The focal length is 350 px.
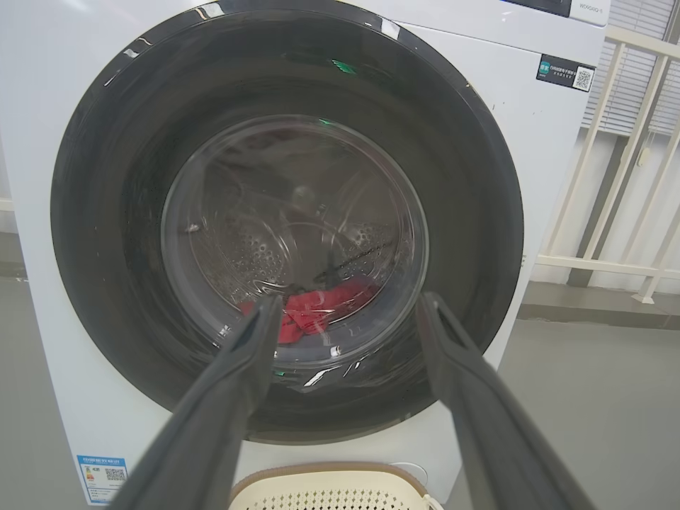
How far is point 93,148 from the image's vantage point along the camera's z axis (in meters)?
0.30

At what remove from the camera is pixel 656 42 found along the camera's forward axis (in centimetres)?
103.6

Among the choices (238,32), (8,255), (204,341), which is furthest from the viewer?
(8,255)

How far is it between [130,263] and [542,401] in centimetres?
97.4

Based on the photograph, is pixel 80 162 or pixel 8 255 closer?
pixel 80 162

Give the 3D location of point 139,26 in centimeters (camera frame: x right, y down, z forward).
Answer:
(-17.8, -20.3, 29.8)

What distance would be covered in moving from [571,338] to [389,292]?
3.483ft

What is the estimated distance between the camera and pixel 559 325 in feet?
4.09

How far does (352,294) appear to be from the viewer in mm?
492

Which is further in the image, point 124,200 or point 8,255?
point 8,255

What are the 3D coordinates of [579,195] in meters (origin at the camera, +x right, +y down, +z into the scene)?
(0.972, -0.238, 1.348)

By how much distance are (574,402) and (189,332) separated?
0.97m

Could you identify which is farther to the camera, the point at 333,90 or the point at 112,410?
the point at 112,410

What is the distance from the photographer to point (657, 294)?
149.3 cm

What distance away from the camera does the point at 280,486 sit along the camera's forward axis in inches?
19.12

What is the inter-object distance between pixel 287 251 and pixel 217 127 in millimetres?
192

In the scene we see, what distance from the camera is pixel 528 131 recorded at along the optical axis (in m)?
0.36

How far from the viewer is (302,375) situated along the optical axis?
1.425 ft

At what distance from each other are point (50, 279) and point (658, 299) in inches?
80.30

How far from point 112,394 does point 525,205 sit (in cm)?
55.6

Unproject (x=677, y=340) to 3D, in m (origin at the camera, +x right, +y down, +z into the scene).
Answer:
(1.274, 0.323, 1.225)

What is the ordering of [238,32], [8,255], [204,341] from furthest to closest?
[8,255] > [204,341] > [238,32]

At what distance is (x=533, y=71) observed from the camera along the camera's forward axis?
1.118 ft
